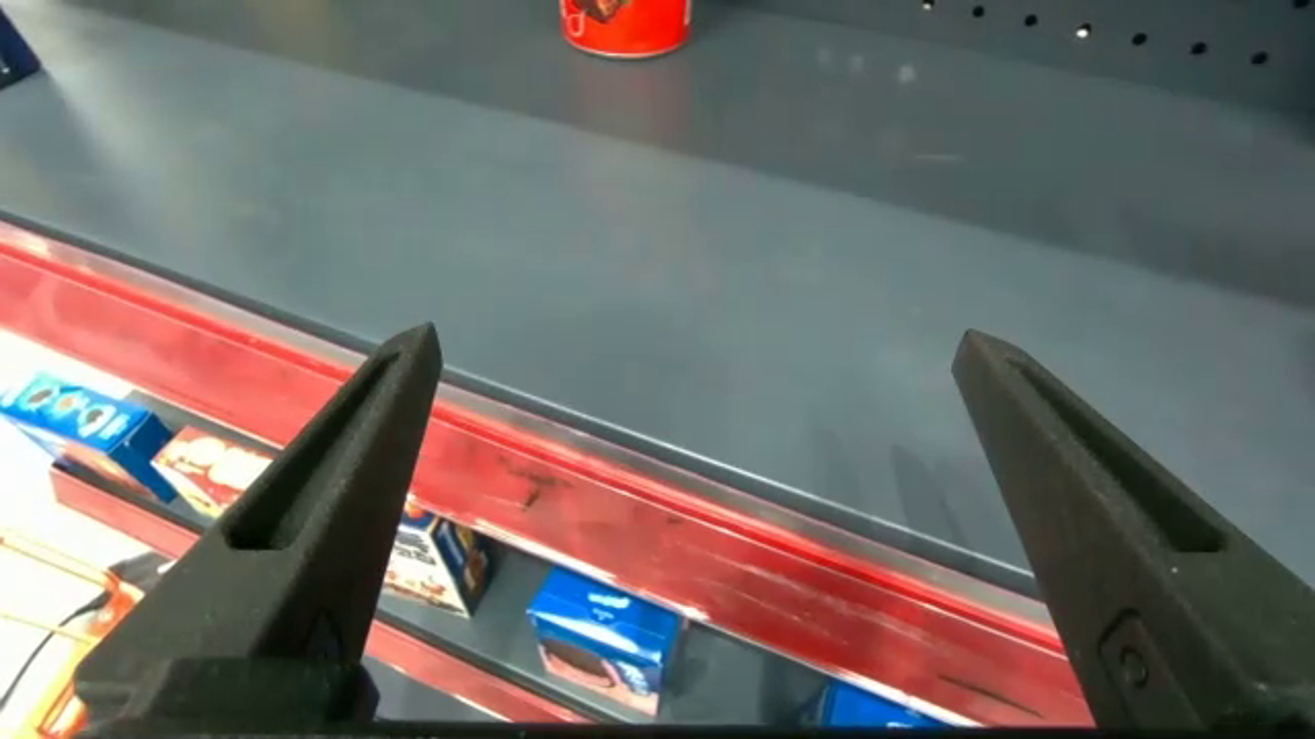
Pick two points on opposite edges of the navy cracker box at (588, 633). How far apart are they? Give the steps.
Real size ≈ 8.9 cm
Edges: (531, 610), (668, 666)
Apparent size = √((668 − 531)² + (666 − 610)²) = 148 px
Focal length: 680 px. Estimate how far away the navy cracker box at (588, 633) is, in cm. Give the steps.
Depth = focal length × real size ÷ apparent size = 680 × 8.9 ÷ 148 = 40.9 cm
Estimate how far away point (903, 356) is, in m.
0.195
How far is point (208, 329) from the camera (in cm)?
20.2
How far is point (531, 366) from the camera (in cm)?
19.2
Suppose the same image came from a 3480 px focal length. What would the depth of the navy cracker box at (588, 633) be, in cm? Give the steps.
Depth = focal length × real size ÷ apparent size = 3480 × 8.9 ÷ 148 = 209.3 cm
